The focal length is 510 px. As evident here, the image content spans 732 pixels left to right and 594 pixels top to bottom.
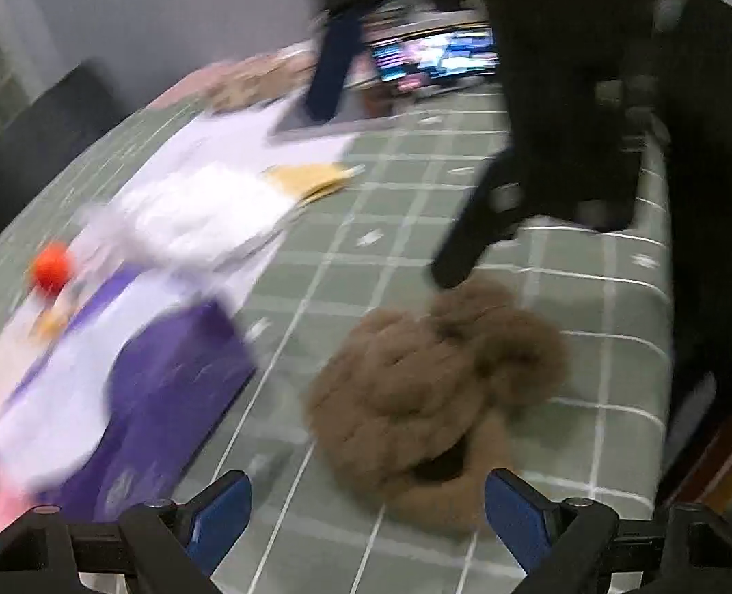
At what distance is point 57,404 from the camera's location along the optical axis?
0.644ft

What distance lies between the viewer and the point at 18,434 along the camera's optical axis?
18.0 cm

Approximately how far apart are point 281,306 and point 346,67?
0.574ft

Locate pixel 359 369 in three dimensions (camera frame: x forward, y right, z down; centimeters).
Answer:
(21.2, -0.3, 3.0)

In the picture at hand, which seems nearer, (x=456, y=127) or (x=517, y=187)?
(x=517, y=187)

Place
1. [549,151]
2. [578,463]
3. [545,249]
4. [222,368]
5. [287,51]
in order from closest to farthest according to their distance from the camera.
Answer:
[549,151] < [578,463] < [222,368] < [545,249] < [287,51]

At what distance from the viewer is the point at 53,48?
38.11 inches

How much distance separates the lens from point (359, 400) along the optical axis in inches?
8.18

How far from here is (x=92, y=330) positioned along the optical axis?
0.711ft

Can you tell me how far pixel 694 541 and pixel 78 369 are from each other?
23.5 cm

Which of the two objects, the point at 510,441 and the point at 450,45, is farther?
the point at 450,45

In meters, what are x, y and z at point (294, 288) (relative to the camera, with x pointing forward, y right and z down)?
(0.343, -0.048, -0.006)

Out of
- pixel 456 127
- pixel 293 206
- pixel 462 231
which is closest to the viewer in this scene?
pixel 462 231

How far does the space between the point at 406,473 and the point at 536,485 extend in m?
0.059

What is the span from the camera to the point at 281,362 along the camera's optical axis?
298 millimetres

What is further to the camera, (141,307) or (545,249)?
(545,249)

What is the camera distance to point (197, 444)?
0.257 meters

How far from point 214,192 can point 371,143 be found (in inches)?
6.04

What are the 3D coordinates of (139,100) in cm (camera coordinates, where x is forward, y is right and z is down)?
(102.6, -50.7, -46.0)

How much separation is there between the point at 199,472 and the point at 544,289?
0.220 m

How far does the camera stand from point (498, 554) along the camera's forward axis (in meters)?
0.189

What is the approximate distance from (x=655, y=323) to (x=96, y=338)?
285mm

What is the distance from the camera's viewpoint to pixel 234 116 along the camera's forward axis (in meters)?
0.618
